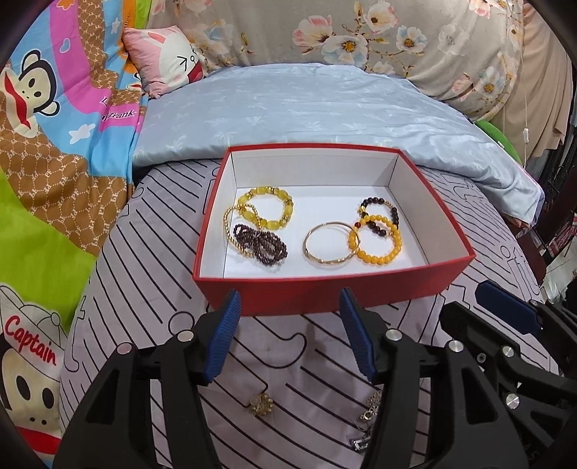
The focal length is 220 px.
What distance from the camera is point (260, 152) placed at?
0.847ft

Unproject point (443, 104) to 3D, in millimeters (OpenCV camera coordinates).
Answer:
(780, -652, 769)

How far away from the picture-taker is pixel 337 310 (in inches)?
7.22

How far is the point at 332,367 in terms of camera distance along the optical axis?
6.01 inches

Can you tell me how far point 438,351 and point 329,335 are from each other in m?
0.116

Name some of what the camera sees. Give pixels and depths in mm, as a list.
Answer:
- red box [325,299]: 161 mm

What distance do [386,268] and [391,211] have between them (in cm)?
9.0

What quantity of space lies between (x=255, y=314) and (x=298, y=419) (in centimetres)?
9.6

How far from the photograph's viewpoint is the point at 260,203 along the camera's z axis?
273 mm

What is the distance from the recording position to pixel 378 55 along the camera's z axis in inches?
29.31

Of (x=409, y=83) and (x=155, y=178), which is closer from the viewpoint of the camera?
(x=155, y=178)

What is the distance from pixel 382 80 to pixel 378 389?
1.086 m

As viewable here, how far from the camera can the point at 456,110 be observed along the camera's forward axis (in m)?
0.780

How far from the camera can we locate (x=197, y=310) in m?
0.181

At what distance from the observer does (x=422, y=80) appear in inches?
30.51

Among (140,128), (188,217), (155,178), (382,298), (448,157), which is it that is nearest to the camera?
(382,298)

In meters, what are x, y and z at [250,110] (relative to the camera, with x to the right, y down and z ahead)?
(-0.080, -0.260, 0.410)

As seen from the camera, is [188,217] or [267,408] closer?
[267,408]
